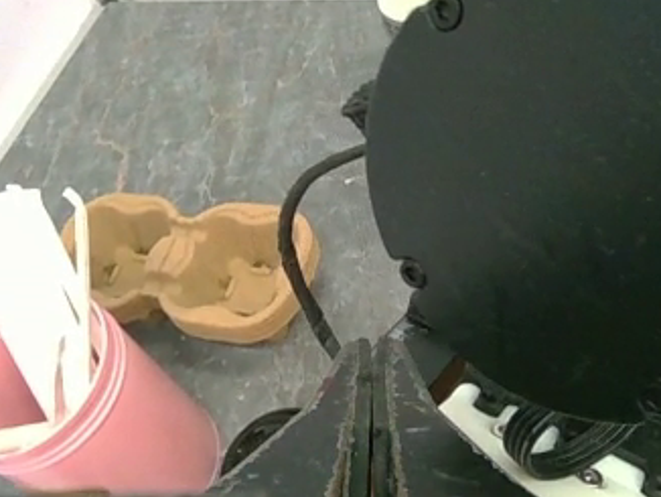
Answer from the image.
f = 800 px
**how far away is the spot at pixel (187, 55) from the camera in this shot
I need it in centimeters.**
83.1 centimeters

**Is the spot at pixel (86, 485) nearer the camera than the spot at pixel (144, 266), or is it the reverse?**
the spot at pixel (86, 485)

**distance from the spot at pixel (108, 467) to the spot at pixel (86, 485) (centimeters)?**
1.5 centimeters

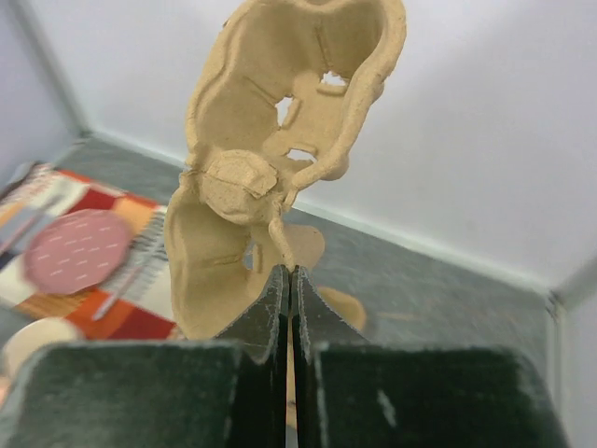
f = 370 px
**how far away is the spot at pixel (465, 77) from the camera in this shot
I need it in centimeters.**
50.5 centimeters

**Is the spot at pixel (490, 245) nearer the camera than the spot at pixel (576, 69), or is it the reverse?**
the spot at pixel (576, 69)

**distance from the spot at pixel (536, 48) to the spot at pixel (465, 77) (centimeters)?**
8.5 centimeters

